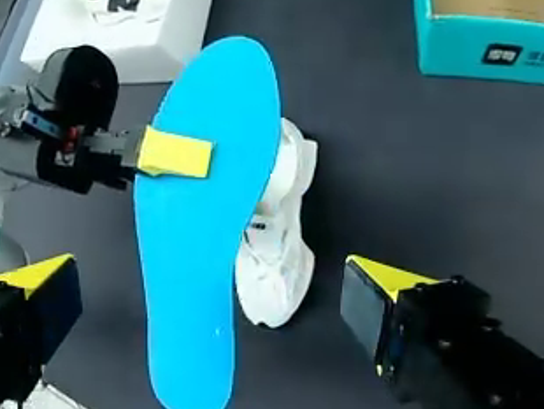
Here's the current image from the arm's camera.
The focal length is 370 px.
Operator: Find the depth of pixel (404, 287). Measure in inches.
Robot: 3.6 in
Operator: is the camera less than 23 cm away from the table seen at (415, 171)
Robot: no
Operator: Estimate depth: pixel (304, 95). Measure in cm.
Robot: 58.0 cm
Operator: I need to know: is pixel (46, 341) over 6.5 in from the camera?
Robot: no
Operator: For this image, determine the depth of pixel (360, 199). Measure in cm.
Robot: 53.4 cm
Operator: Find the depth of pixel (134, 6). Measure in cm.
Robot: 66.1 cm
